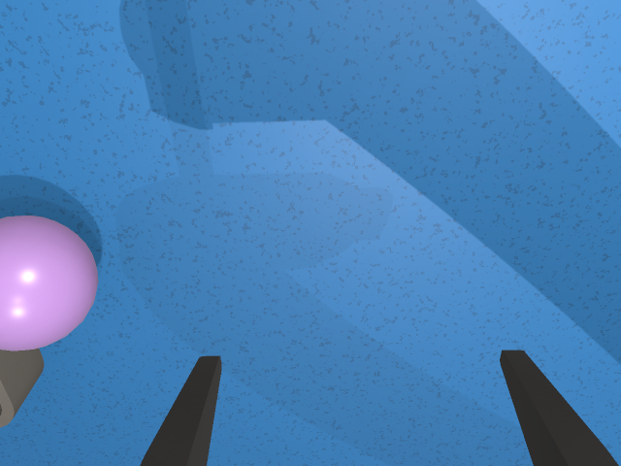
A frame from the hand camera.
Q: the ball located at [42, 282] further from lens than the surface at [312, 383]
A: No
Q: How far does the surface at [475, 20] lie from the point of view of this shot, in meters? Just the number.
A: 0.218
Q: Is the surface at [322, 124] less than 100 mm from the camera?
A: No
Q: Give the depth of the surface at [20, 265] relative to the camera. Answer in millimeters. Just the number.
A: 224
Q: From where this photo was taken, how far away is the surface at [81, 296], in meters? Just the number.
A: 0.244
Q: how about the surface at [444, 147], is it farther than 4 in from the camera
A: Yes
